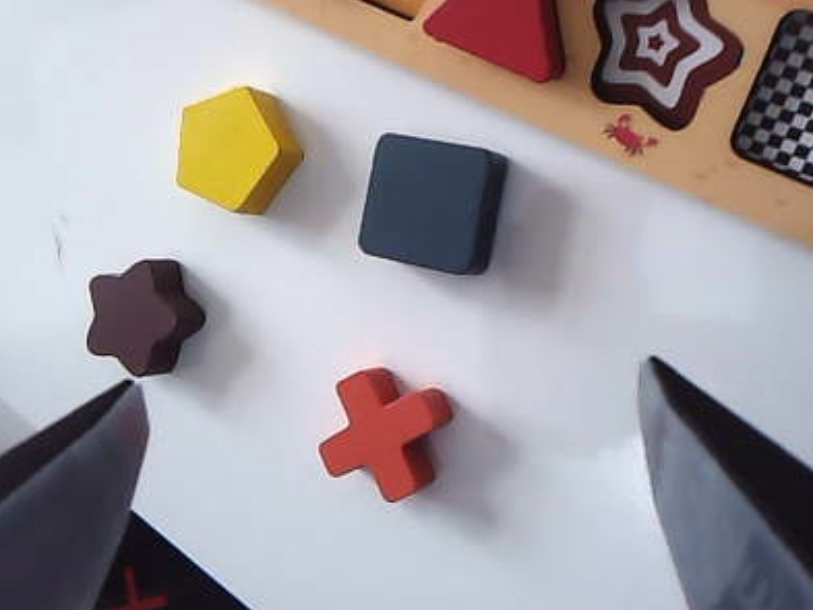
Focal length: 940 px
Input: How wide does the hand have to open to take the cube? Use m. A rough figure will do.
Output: 0.03 meters
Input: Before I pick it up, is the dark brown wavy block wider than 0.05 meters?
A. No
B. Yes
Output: A
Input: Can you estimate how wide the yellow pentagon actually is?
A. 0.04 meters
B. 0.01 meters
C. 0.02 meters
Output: A
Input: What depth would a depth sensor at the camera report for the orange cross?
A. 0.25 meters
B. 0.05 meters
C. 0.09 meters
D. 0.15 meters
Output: A
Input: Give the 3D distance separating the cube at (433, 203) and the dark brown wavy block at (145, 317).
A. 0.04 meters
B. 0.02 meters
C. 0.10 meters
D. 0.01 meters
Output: C
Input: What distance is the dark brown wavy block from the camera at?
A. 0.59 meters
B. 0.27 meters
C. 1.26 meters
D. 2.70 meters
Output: B
